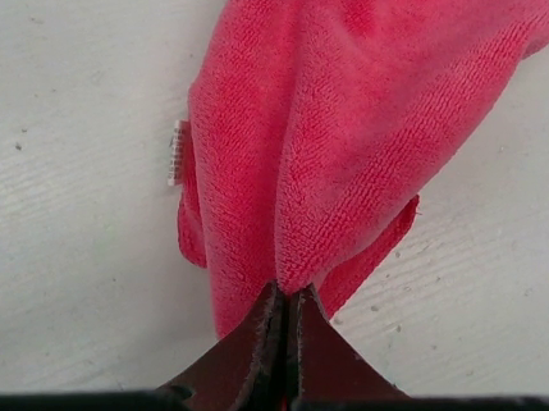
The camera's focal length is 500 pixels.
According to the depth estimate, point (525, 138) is 235 mm from the camera.
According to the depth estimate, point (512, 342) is 233 mm from the camera.
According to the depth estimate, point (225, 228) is 169 mm from the camera.
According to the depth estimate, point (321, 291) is 176 mm from the camera.
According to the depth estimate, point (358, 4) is 190 mm from the camera.
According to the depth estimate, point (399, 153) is 164 mm from the camera.
